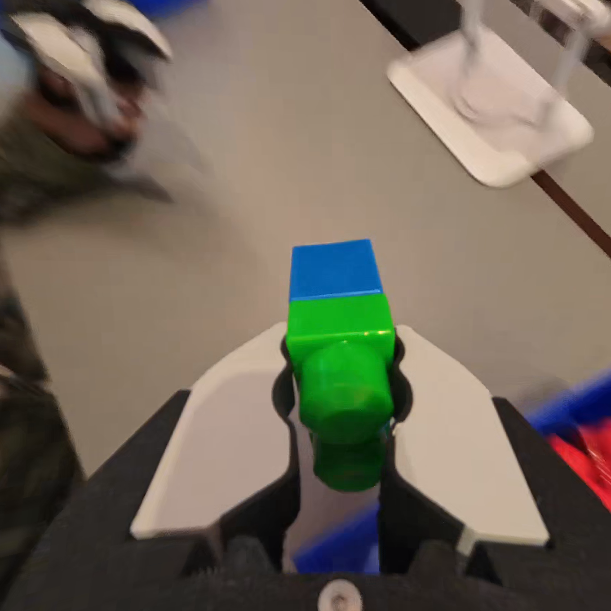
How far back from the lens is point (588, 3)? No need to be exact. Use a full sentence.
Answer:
By my estimate, point (588, 3) is 0.29m from the camera.
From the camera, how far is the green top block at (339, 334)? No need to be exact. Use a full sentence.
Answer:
The z-distance from the camera to the green top block at (339, 334) is 0.10m.
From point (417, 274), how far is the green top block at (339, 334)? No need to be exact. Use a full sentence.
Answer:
The distance from point (417, 274) to the green top block at (339, 334) is 0.32m.
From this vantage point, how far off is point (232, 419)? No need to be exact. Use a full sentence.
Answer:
Point (232, 419) lies at roughly 0.08m from the camera.
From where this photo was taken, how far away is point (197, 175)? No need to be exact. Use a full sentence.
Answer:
The camera is separated from point (197, 175) by 0.49m.
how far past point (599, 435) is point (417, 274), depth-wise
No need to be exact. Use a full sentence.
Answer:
The depth gap between point (599, 435) and the farther point (417, 274) is 0.15m.
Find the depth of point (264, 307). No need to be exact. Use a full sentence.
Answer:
In camera coordinates, point (264, 307) has a depth of 0.40m.
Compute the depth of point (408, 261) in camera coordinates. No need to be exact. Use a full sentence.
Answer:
Point (408, 261) lies at roughly 0.40m from the camera.
